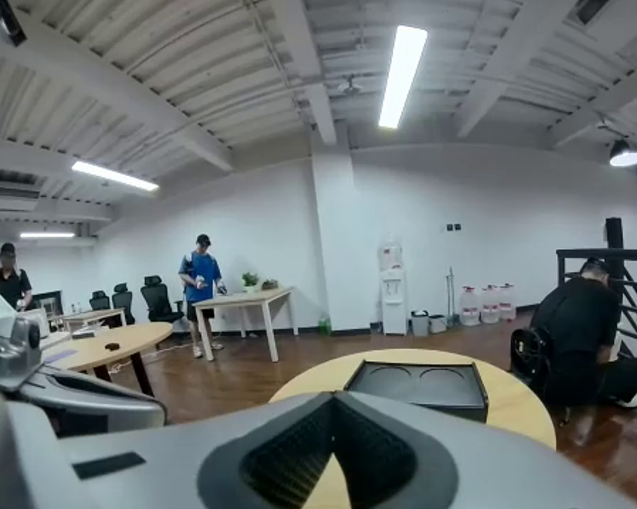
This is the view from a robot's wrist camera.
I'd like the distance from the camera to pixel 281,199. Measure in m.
about 3.16 m
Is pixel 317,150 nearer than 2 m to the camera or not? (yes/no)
no
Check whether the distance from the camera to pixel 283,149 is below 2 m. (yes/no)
no
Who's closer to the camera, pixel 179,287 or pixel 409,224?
pixel 409,224
